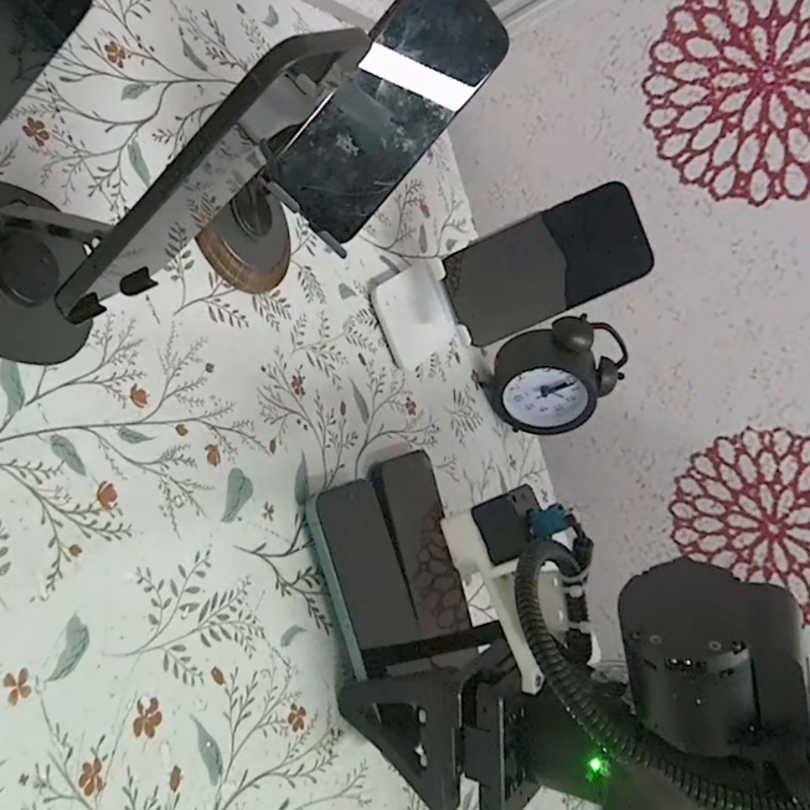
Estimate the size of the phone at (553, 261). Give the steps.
Physical size: about 14.8 cm
Edges: (452, 307), (640, 223)
Apparent size = sqrt((640 - 452)^2 + (307 - 223)^2) = 206 px
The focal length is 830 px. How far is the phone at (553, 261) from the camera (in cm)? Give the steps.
Distance from the camera = focal length * physical size / apparent size = 830 * 14.8 / 206 = 59.6 cm
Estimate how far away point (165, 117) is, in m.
0.503
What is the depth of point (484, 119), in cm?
89.4
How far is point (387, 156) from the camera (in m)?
0.476
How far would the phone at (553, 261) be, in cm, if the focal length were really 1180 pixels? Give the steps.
Distance from the camera = focal length * physical size / apparent size = 1180 * 14.8 / 206 = 84.8 cm
